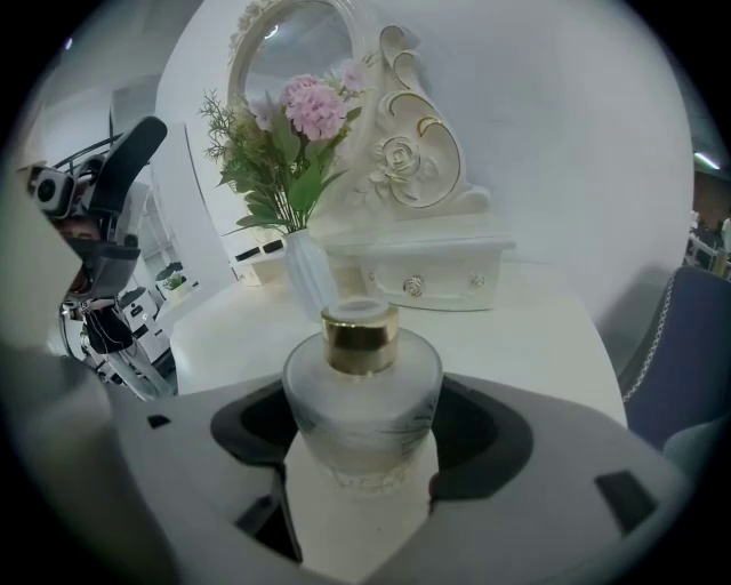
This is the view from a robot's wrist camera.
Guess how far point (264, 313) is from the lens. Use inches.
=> 11.5 inches
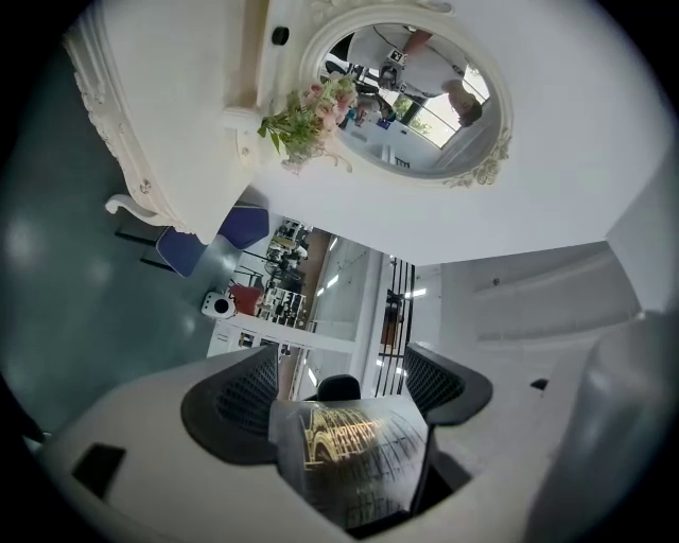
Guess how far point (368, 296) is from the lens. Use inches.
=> 116.3 inches
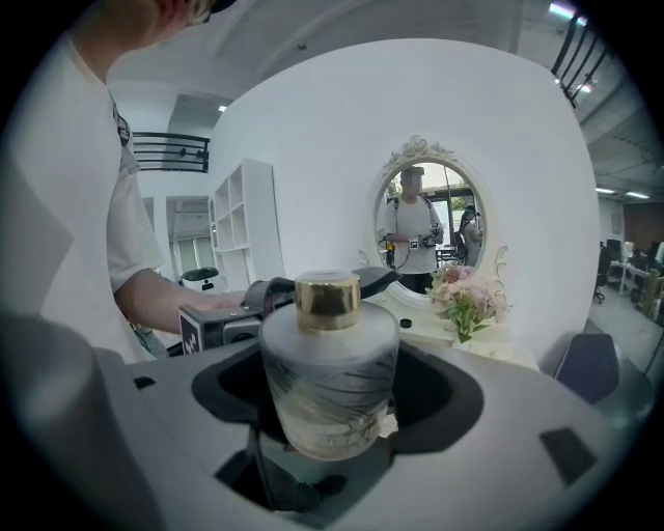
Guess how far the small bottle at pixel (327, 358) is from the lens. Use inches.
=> 2.1 inches
